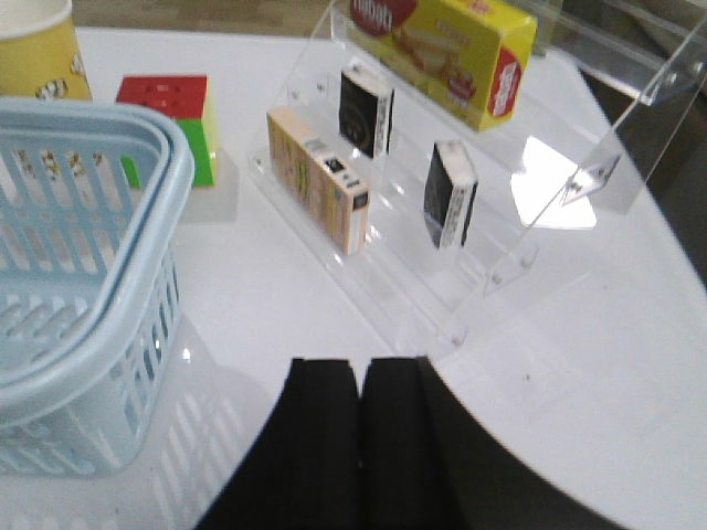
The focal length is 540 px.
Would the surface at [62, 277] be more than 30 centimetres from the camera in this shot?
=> yes
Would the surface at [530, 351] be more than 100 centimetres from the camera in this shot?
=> no
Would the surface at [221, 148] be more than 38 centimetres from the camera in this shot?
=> yes
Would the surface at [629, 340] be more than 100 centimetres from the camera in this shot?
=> no
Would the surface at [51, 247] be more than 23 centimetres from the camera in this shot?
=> yes
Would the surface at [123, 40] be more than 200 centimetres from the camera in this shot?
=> no
